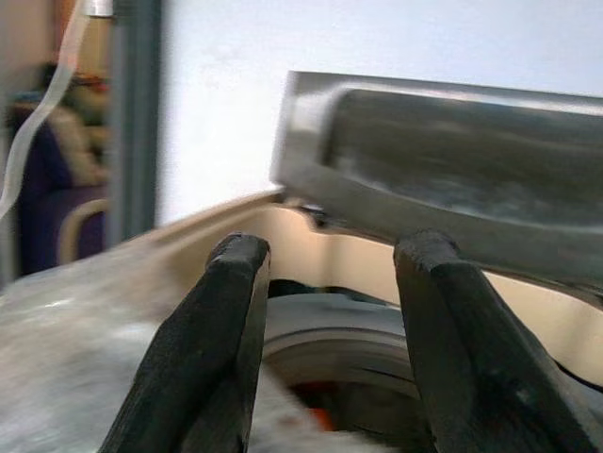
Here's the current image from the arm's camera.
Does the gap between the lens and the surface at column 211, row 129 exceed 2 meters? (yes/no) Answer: no
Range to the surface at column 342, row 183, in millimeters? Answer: 436 millimeters
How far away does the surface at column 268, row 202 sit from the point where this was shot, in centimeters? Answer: 44.2 centimeters
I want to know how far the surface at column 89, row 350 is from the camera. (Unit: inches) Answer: 6.1 inches
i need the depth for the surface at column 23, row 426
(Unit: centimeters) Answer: 12.7 centimeters
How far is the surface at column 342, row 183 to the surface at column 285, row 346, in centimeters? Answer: 19.6 centimeters
